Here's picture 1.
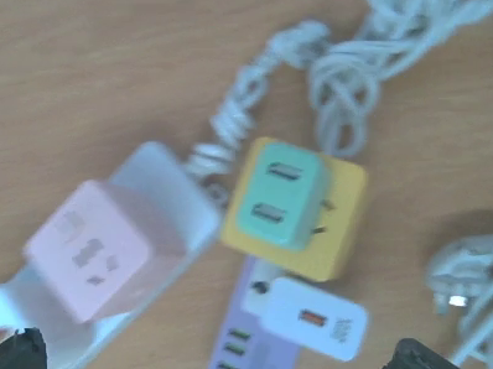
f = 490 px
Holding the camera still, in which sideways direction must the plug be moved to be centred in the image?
right
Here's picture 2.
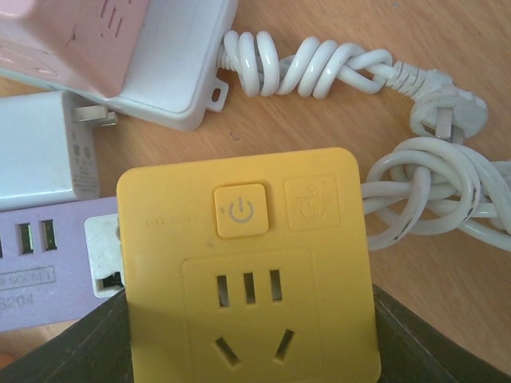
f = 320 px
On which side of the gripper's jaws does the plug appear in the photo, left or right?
left
